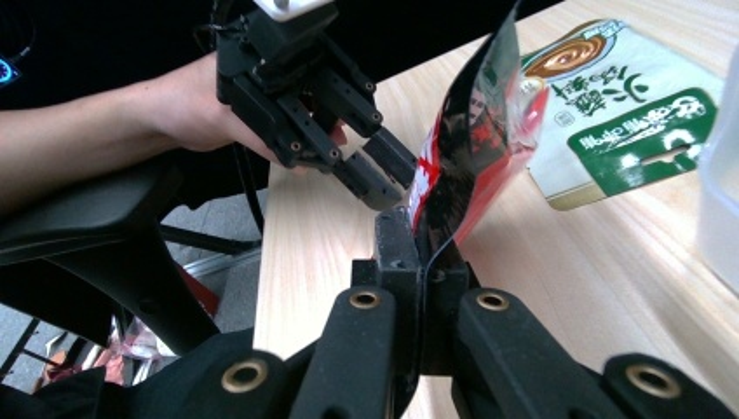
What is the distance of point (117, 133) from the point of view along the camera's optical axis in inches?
10.98

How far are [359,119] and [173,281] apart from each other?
271 mm

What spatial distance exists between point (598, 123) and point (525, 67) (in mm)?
102

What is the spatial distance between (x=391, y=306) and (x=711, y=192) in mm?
132

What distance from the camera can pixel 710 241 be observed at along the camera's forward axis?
0.15 m

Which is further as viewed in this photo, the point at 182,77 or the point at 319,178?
the point at 319,178

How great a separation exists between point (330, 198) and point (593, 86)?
0.663 feet

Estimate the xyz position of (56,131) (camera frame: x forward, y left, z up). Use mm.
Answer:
(276, 230, 57)

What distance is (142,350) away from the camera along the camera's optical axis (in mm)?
1052

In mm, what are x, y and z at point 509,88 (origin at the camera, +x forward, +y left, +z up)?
(83, -31, 27)

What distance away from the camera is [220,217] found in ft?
4.85

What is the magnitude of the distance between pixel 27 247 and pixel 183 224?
135.0 cm

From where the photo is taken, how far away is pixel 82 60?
929 mm

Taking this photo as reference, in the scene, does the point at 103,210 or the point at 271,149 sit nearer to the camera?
the point at 271,149

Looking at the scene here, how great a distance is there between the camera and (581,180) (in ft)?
0.71

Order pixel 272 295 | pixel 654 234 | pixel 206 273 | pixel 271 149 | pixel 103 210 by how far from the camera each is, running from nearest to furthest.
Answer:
pixel 654 234, pixel 271 149, pixel 272 295, pixel 103 210, pixel 206 273

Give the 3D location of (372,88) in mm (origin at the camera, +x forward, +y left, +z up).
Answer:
(250, -2, 80)

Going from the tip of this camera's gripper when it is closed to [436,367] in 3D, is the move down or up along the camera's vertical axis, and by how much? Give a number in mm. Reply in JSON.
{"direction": "down", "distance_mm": 27}

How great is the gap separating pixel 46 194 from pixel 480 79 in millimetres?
359

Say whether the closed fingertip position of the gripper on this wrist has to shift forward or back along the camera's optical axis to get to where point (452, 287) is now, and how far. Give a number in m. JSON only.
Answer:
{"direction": "back", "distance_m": 0.034}

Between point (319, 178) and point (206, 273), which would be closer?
point (319, 178)

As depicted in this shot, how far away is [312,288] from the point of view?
0.24 metres

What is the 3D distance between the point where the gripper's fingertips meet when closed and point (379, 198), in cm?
11.7

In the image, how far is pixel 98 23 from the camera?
0.88 m

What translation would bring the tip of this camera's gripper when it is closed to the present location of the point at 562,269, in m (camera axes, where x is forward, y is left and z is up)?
(0.074, -0.086, -0.023)

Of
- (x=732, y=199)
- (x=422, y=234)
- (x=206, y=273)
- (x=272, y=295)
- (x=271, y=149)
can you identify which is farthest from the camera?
(x=206, y=273)

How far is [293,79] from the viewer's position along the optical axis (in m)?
0.23
